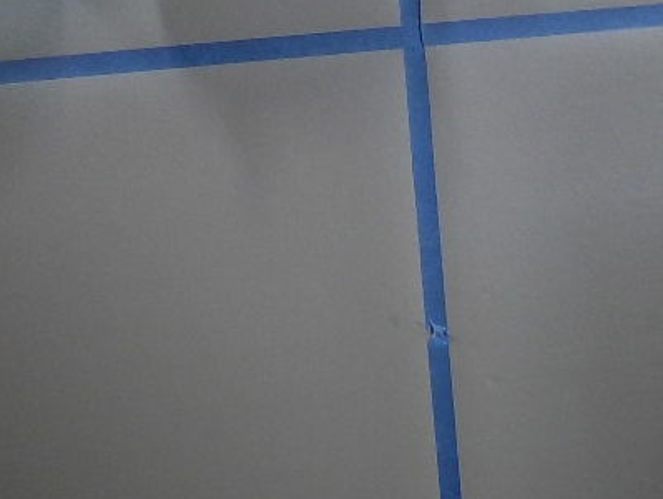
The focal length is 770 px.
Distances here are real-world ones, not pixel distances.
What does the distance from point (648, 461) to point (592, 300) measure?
0.266 ft

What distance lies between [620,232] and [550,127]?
58 millimetres

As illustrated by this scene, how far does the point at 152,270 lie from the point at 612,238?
0.692 ft

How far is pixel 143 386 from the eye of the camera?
350mm

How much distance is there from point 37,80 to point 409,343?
8.03 inches

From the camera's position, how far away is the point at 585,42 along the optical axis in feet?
1.17

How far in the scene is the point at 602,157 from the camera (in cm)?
35.7

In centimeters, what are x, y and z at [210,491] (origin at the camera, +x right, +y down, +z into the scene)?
(-5.6, 11.2, 35.1)

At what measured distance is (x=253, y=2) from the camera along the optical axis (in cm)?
35.3

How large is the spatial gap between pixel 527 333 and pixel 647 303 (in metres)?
0.06

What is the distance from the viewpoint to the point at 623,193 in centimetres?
35.7

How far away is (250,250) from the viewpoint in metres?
0.35

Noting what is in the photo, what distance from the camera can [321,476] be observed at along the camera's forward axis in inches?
13.88

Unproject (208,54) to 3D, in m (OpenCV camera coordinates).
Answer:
(-0.055, -0.087, 0.352)

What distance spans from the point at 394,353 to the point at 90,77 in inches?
7.25

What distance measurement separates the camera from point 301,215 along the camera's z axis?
0.35 metres

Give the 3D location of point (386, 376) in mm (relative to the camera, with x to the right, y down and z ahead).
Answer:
(25, 59, 354)

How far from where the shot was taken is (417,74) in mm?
355
